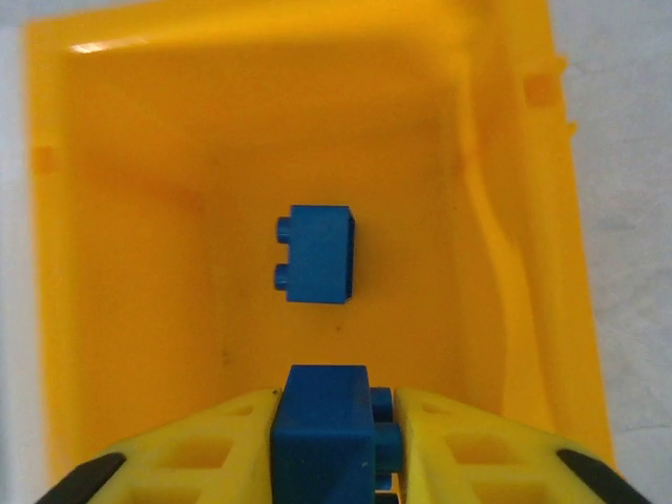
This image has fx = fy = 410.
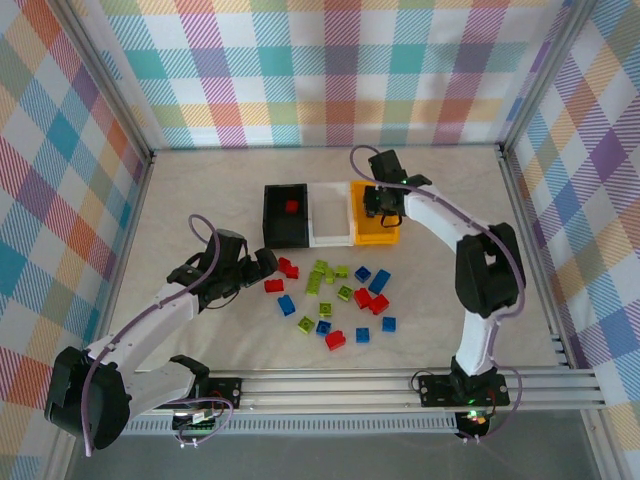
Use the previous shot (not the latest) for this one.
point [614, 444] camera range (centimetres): 15
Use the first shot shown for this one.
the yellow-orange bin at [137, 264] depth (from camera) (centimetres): 12
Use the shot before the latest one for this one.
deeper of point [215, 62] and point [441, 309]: point [441, 309]
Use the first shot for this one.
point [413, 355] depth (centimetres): 16
